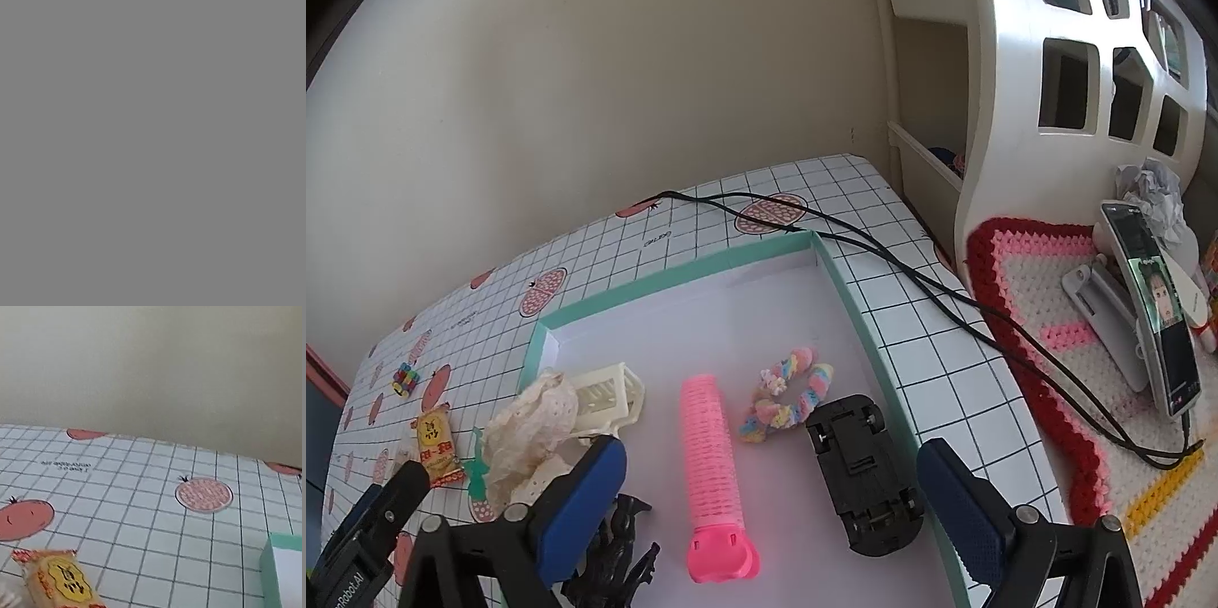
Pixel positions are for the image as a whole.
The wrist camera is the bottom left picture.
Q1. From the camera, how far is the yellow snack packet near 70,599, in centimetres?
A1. 18.2 cm.

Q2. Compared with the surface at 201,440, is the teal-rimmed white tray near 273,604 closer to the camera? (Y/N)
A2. Y.

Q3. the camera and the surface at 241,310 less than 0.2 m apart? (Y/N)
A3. N.

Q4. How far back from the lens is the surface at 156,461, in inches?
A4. 16.2 in.

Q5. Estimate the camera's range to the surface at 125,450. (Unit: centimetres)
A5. 43.3 cm.

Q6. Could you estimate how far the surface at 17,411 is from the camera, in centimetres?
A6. 58.1 cm.

